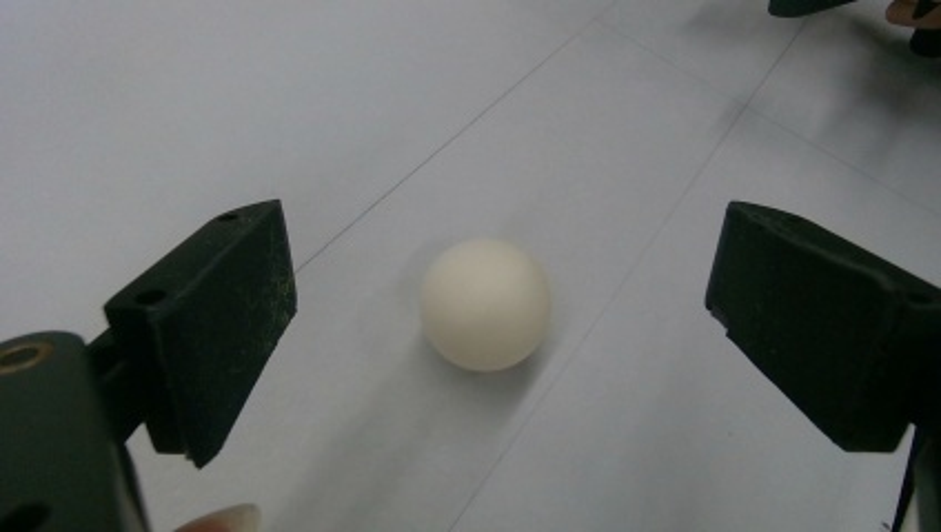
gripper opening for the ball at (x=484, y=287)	37 mm
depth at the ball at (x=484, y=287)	132 mm
